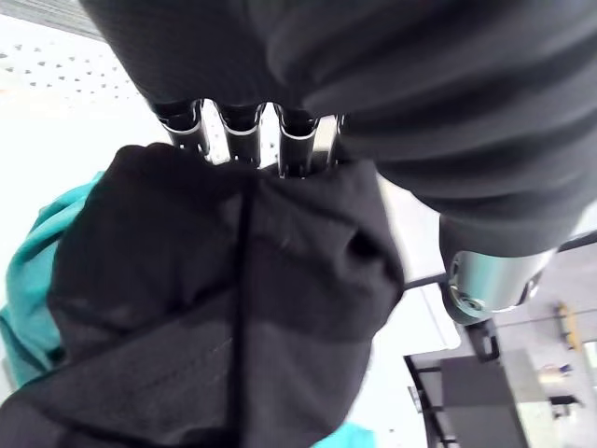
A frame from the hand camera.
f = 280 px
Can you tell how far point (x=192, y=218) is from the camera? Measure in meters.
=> Approximately 0.093 m
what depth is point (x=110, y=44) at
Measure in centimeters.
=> Approximately 7.1 cm
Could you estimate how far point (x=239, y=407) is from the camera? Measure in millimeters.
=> Approximately 80 mm
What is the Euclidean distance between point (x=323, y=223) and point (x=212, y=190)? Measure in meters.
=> Approximately 0.040 m
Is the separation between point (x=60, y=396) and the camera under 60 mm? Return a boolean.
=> False
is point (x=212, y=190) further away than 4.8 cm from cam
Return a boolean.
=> True
